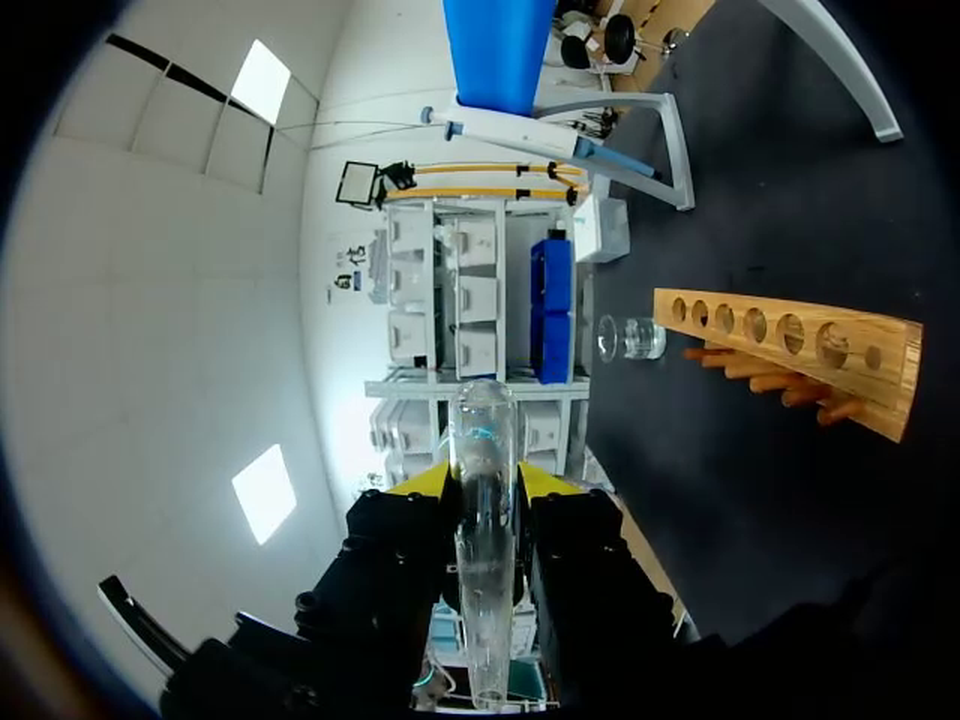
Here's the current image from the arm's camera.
the white box located at [474, 291] width estimate	23 cm.
the white box located at [474, 291] distance from lens	174 cm.
